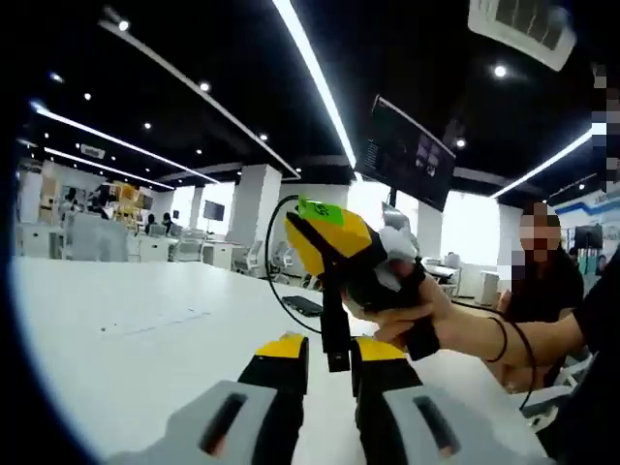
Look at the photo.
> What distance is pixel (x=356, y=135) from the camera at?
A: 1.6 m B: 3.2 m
B
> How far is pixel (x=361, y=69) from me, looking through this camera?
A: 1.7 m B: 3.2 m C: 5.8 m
A
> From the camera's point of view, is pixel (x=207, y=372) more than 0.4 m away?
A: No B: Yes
A
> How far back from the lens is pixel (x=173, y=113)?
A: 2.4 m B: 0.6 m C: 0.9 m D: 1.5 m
A
